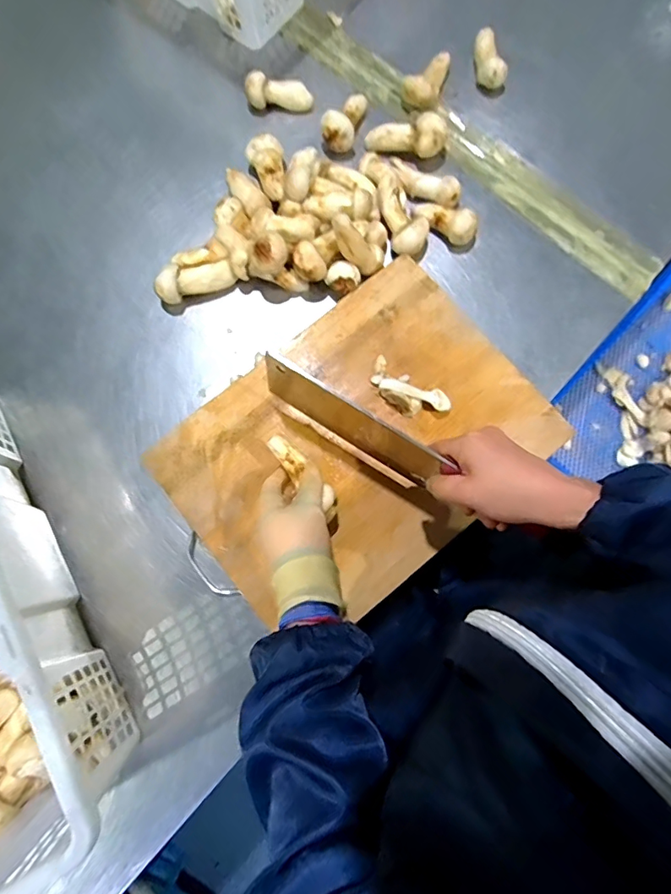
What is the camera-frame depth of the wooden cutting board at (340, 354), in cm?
52.8
